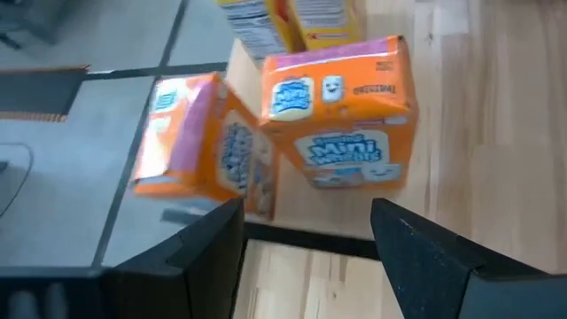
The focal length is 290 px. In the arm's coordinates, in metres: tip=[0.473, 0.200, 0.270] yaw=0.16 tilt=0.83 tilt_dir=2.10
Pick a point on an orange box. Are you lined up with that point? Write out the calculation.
Orange box: at (339, 119)
Going straight down, the gripper lands at: (354, 243)
Offset right in the image ≈ 0.012 m, after correcting for the viewing angle (in raw pixels, the point is left of the landing spot)
Offset up in the image ≈ 0.045 m
Image right, in the arm's axes = (cos(yaw), sin(yaw)) = (cos(0.16), sin(0.16)) = (0.987, 0.159)
Image up, in the arm's axes = (-sin(yaw), cos(yaw)) = (-0.159, 0.987)
Move = offset right * image right + offset up * image up = 0.012 * (0.987, 0.159) + 0.045 * (-0.159, 0.987) = (0.005, 0.046) m
New position = tip + move = (0.473, 0.200) + (0.005, 0.046) = (0.478, 0.246) m
Distance to move = sqrt(0.005^2 + 0.046^2) = 0.046 m
Lined up (within 0.02 m)? 0.046 >= 0.02, so no
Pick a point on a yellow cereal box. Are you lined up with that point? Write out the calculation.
Yellow cereal box: at (325, 17)
Going straight down, the gripper lands at: (354, 243)
Offset right in the image ≈ 0.003 m
Offset up in the image ≈ 0.152 m
Image right, in the arm's axes = (cos(yaw), sin(yaw)) = (cos(0.16), sin(0.16)) = (0.987, 0.159)
Image up, in the arm's axes = (-sin(yaw), cos(yaw)) = (-0.159, 0.987)
Move = offset right * image right + offset up * image up = 0.003 * (0.987, 0.159) + 0.152 * (-0.159, 0.987) = (-0.021, 0.151) m
New position = tip + move = (0.473, 0.200) + (-0.021, 0.151) = (0.452, 0.351) m
Distance to move = sqrt((-0.021)^2 + 0.151^2) = 0.152 m
Lined up (within 0.02 m)? 0.152 >= 0.02, so no
